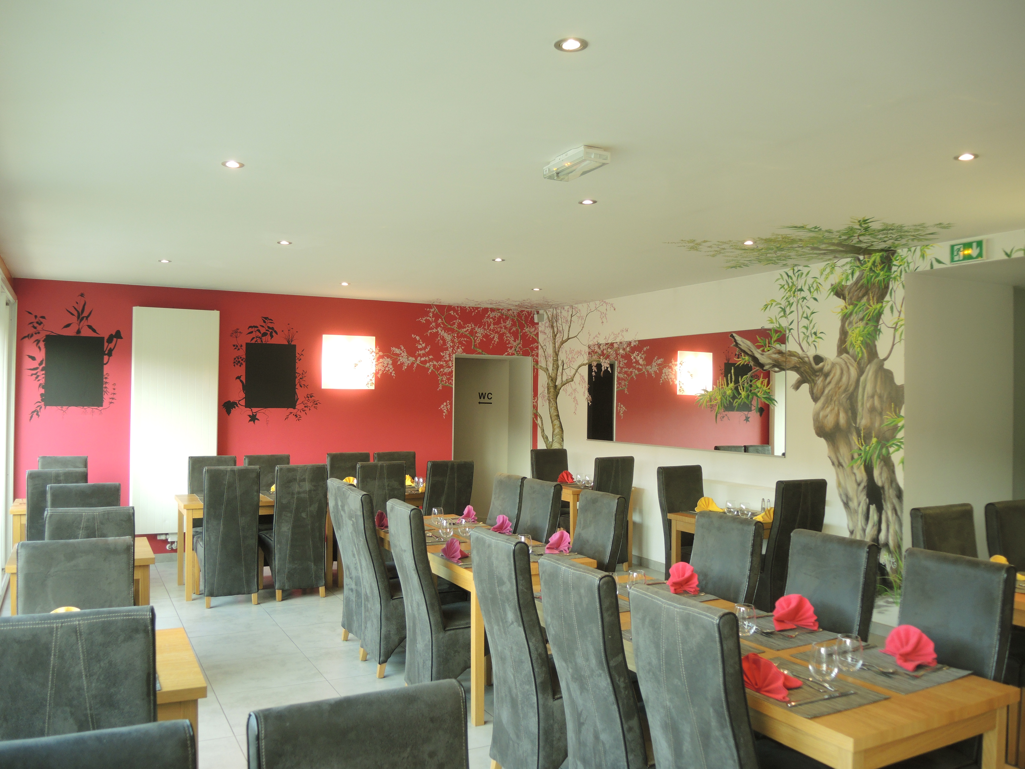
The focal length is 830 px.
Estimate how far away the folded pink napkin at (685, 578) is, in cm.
381.9
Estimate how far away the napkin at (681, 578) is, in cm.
381.9
